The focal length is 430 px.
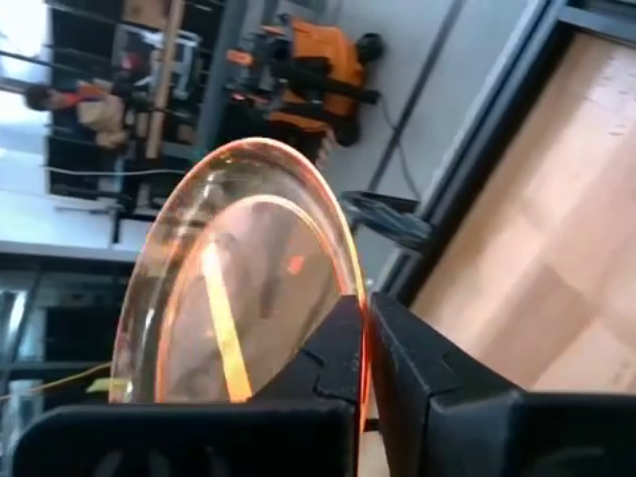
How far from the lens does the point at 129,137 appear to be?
3.189m

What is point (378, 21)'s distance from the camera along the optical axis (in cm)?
215.3

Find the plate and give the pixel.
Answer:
(239,276)

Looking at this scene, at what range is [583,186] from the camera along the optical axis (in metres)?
0.204

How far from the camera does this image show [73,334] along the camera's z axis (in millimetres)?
4191

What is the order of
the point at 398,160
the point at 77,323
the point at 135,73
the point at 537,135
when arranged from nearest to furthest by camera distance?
the point at 537,135 < the point at 398,160 < the point at 135,73 < the point at 77,323

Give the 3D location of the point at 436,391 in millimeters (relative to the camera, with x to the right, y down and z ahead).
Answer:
(17, 22, 60)

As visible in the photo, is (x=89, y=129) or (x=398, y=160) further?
(x=89, y=129)

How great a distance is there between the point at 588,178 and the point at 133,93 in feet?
10.782

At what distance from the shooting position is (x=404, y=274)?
29.5cm

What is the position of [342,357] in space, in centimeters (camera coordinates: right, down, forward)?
(0.4, 2.0, 7.1)

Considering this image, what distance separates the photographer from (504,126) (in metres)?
0.240

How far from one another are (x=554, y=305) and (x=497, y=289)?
36 mm

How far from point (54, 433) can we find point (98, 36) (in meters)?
3.558

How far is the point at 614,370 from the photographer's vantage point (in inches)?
7.26

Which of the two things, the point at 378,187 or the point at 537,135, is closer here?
the point at 537,135

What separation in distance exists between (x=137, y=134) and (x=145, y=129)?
0.277 ft

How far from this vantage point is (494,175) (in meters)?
0.253
